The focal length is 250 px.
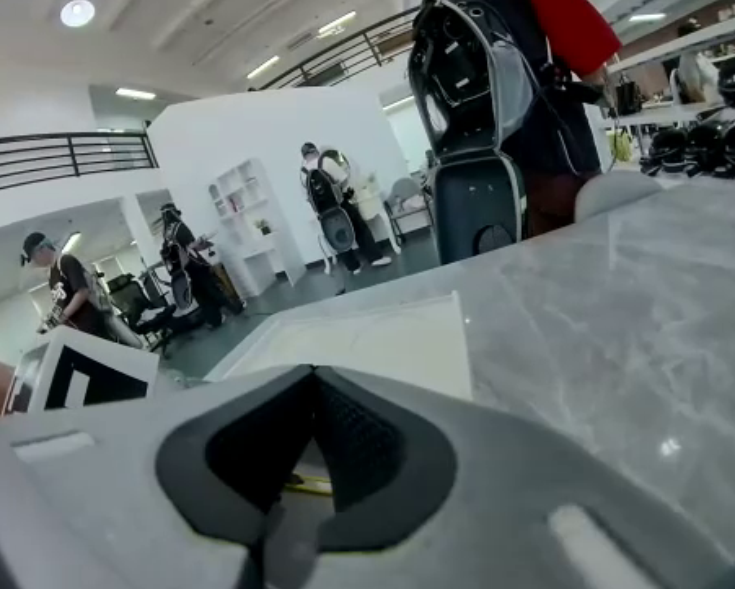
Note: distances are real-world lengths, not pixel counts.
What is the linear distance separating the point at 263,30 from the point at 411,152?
4497mm

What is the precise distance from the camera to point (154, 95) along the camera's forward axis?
2852 millimetres

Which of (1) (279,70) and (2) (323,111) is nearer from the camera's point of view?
(2) (323,111)

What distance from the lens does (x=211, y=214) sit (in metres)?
3.37

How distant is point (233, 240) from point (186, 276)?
1.06m

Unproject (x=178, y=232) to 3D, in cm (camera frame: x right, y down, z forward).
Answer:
(-259.7, -78.1, 269.8)

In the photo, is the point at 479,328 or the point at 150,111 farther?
the point at 150,111

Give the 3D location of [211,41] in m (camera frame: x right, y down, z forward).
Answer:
(-3.324, -5.644, 2.998)

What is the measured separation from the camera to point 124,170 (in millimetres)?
2614

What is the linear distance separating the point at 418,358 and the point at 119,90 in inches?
256.18

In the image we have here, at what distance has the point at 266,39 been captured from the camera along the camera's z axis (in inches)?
131.15

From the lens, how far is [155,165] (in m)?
3.15

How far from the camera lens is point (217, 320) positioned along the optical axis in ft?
10.03

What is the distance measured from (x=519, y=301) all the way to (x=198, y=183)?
4481 mm

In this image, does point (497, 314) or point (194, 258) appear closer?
point (497, 314)

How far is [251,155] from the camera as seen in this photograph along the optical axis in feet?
9.65

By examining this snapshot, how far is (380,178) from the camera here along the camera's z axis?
2973 millimetres

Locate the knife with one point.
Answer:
(308,483)
